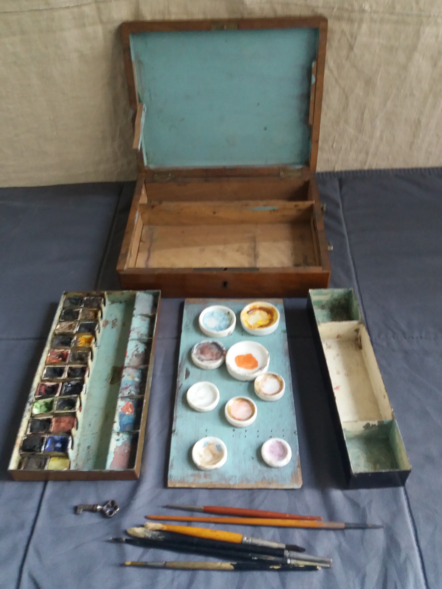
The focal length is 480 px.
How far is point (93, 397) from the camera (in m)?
0.49
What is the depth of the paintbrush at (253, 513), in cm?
40.1
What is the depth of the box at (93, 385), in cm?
49.6
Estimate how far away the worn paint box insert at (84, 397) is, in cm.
49.6
